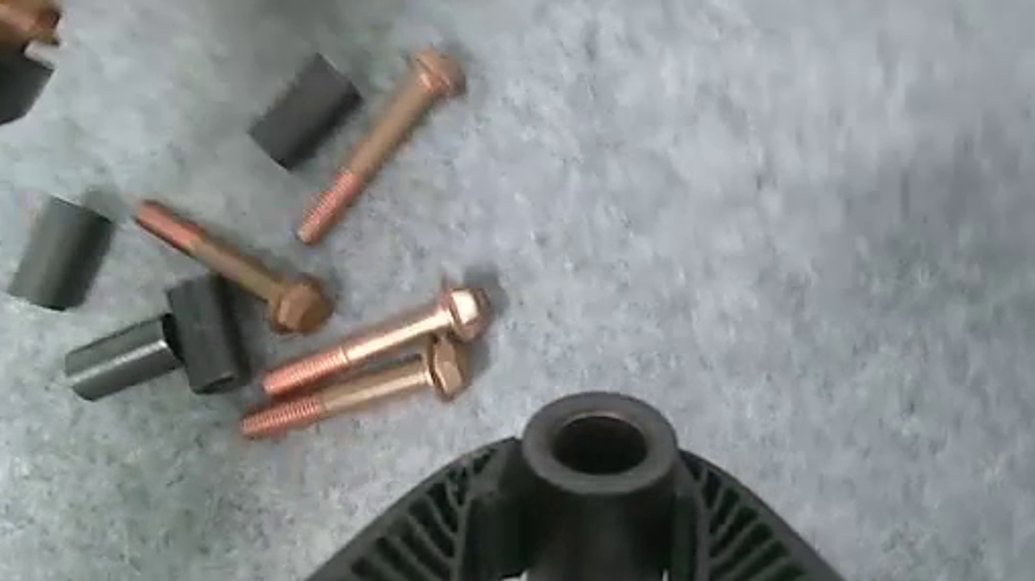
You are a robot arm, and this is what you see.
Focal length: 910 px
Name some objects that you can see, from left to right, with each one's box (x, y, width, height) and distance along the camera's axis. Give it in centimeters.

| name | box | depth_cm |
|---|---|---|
| copper hex bolt | [134, 201, 199, 132] | 28.0 |
| copper hex bolt | [240, 339, 230, 100] | 27.2 |
| copper hex bolt | [262, 286, 228, 112] | 27.4 |
| copper hex bolt | [297, 49, 167, 195] | 28.9 |

